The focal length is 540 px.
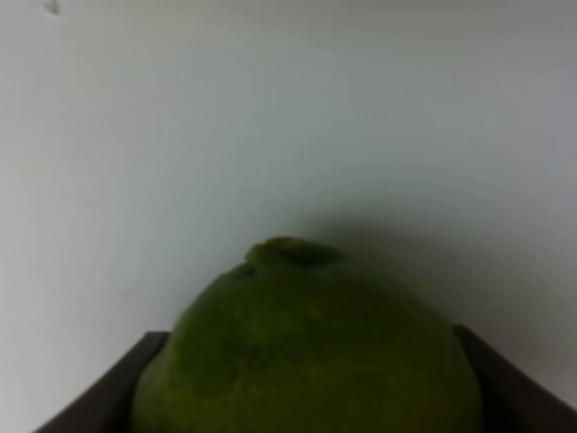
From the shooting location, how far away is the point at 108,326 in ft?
0.44

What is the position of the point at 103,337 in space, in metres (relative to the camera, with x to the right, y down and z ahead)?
(-0.045, 0.029, 0.134)

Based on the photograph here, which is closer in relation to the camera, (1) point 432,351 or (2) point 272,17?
(1) point 432,351

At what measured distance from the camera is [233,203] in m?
0.13

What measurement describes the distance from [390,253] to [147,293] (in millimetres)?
60

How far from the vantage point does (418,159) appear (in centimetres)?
13.1

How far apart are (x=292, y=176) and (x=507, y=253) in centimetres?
5.5

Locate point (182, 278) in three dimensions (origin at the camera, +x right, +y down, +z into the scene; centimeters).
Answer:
(-2.6, 1.4, 13.3)

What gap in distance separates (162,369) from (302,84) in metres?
0.07

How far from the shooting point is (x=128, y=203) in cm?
13.1

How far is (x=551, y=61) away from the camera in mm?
127

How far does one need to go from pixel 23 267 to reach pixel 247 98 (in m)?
0.07

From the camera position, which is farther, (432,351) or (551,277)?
(551,277)

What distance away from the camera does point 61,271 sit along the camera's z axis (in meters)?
0.13

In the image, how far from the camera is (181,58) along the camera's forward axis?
0.13 m

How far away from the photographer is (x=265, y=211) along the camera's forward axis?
5.15 inches
